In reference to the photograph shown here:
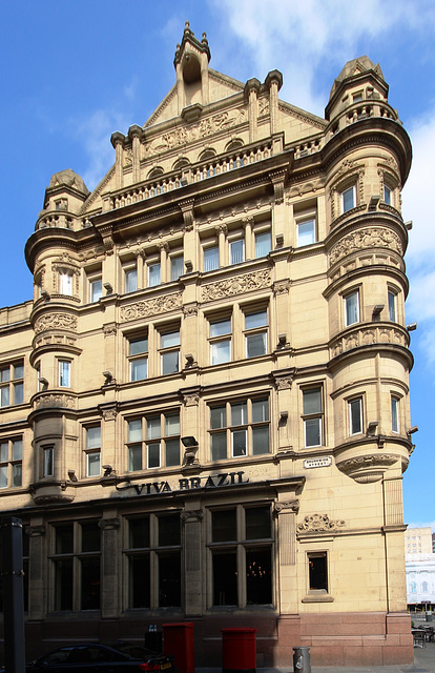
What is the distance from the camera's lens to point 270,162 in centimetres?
2684

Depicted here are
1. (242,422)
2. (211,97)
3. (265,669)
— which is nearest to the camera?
(265,669)

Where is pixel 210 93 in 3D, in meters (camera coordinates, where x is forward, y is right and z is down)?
(31.88, -0.30, -10.79)

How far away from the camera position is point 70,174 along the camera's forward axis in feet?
110

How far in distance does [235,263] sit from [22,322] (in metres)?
10.6

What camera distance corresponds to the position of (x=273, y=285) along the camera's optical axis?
26016 mm

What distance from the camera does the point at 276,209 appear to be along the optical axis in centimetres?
2691

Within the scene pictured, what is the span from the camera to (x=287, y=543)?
2298 centimetres

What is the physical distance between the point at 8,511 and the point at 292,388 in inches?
508

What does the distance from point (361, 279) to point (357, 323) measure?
1.53m

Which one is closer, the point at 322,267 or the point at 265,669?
the point at 265,669

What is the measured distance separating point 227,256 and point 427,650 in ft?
53.8

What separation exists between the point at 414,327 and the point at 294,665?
12.6m

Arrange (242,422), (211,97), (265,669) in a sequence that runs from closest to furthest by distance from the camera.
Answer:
(265,669) < (242,422) < (211,97)

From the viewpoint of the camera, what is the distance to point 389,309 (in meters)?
23.7

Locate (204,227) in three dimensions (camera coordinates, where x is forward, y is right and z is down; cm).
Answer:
(2858, -52, -432)

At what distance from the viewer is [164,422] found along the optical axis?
27.0 m

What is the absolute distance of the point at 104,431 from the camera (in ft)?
91.2

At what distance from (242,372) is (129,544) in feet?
24.6

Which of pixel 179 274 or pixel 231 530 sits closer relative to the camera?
pixel 231 530

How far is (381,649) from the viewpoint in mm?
20750

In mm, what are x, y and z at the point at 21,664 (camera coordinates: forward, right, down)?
(6602, -1800, 3007)

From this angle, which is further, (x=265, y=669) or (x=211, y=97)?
(x=211, y=97)
